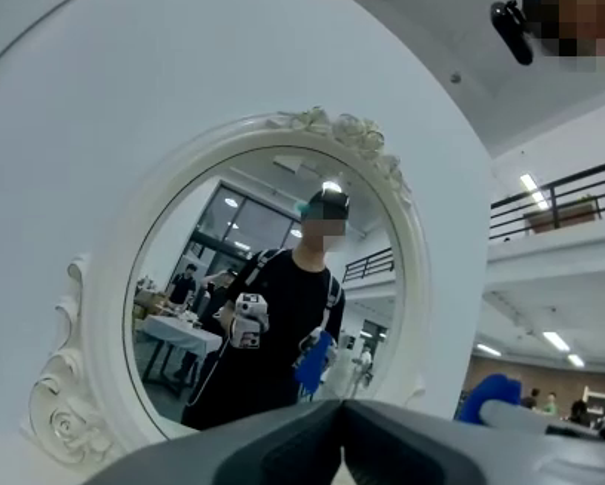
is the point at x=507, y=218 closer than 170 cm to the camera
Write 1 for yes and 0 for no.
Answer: 0
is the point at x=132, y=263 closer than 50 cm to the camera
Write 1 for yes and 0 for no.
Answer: 1
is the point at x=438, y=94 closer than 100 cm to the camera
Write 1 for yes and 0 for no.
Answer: 1
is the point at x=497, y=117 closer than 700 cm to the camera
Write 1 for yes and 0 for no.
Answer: 1
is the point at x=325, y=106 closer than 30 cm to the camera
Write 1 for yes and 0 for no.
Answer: 0
